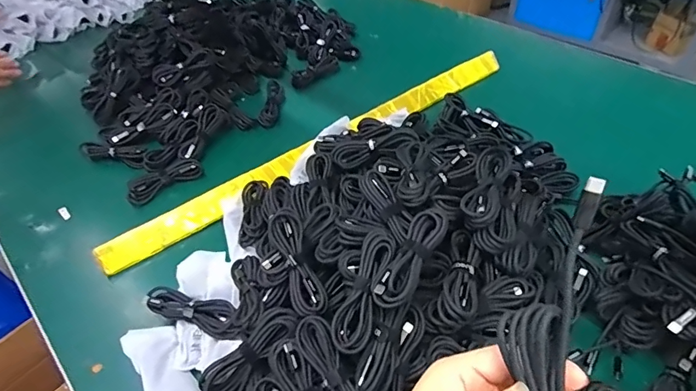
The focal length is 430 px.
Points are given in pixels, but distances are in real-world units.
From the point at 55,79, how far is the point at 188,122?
1.370 feet

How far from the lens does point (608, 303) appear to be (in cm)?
43.6

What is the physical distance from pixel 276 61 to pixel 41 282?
1.836ft

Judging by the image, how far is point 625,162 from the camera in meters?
0.68

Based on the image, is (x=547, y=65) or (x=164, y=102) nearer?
(x=164, y=102)

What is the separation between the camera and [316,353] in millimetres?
399

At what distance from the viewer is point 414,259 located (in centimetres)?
38.1

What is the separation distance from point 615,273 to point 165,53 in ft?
2.52

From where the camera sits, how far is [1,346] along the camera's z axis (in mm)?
847

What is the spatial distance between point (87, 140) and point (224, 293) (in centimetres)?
41.8

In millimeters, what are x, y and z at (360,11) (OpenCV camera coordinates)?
(31, -467, 1084)

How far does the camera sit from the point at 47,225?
61.1 centimetres

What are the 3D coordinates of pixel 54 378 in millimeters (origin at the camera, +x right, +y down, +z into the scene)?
(-650, 406, 946)

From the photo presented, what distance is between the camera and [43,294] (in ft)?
1.85

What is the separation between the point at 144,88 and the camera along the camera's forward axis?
79.7 cm

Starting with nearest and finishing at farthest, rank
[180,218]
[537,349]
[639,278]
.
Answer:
[537,349]
[639,278]
[180,218]

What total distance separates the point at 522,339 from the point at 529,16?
244.8cm

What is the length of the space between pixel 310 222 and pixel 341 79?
0.48 metres

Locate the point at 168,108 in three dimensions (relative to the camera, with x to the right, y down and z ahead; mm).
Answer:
(-307, -149, 730)

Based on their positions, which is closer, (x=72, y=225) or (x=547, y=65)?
(x=72, y=225)

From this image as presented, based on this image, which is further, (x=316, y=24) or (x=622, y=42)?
(x=622, y=42)

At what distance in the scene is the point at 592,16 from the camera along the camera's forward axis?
2061mm

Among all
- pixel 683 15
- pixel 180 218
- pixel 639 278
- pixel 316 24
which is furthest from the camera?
pixel 683 15
